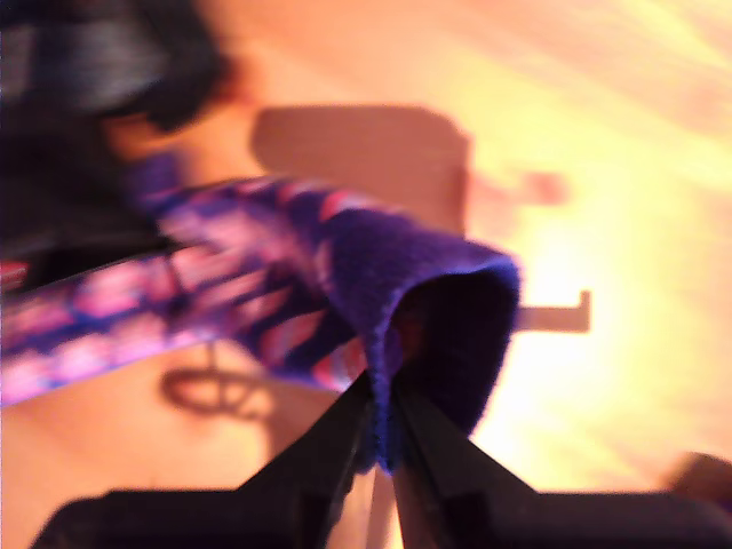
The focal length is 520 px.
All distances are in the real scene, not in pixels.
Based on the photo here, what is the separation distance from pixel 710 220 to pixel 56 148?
269 millimetres

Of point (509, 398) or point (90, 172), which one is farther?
point (509, 398)

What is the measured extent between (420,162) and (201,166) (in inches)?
4.08

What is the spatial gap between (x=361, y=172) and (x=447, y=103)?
0.049 metres

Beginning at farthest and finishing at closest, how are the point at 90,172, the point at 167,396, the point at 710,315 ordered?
1. the point at 167,396
2. the point at 710,315
3. the point at 90,172

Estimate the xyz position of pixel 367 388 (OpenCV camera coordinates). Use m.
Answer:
(-0.001, 0.026, 0.116)

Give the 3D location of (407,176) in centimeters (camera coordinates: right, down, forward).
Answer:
(1.6, -4.5, 23.9)

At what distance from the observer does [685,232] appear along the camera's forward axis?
228 mm

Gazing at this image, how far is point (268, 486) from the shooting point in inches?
3.06

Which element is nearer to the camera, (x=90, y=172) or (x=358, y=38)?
(x=90, y=172)

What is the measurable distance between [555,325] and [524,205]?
0.056m

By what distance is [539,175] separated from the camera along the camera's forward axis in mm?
233

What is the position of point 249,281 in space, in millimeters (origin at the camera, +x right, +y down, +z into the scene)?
(-52, 3, 220)

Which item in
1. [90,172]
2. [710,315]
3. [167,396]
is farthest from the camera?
[167,396]

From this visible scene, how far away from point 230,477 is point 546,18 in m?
0.258

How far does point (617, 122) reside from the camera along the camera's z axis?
0.229m

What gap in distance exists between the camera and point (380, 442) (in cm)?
11.5

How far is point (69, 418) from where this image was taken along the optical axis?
26.2 cm

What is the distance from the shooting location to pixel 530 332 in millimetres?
237

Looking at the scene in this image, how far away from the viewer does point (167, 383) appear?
256 mm

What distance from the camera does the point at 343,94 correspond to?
240 millimetres

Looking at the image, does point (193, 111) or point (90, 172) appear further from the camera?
point (193, 111)

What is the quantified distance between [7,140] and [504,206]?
0.198 metres
